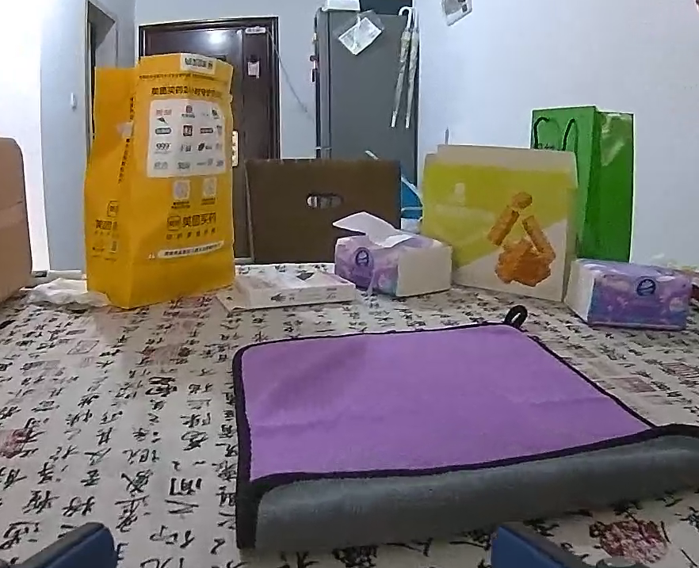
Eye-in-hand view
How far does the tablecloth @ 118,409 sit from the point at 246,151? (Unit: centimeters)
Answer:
Straight line: 486 centimeters.
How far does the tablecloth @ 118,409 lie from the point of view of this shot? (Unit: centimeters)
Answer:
That's 41 centimeters.
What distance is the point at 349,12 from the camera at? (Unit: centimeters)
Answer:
Estimated at 321 centimeters.
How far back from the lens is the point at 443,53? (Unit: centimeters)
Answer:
That's 280 centimeters.
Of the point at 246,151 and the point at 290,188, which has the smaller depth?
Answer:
Should be the point at 290,188.
